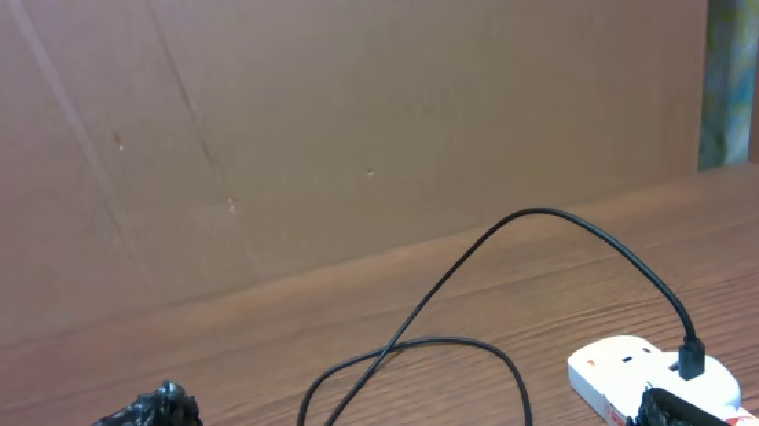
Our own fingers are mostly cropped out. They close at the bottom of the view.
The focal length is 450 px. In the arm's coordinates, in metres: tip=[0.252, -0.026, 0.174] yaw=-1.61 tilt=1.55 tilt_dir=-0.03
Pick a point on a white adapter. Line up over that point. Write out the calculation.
White adapter: at (620, 364)
Going straight down, the gripper lands: below the image
Offset right in the image ~ 0.105 m
Offset up in the image ~ 0.173 m
Image right, in the arm's axes = (cos(yaw), sin(yaw)) = (cos(-1.61), sin(-1.61)) = (-0.039, -0.999)
Image up, in the arm's axes = (-sin(yaw), cos(yaw)) = (0.999, -0.039)
Move = offset right * image right + offset up * image up = 0.105 * (-0.039, -0.999) + 0.173 * (0.999, -0.039) = (0.169, -0.112) m
New position = tip + move = (0.252, -0.026) + (0.169, -0.112) = (0.421, -0.138) m
Length of the move = sqrt(0.169**2 + (-0.112)**2) = 0.203 m
Already lined up (within 0.02 m)? 0.203 >= 0.02, so no
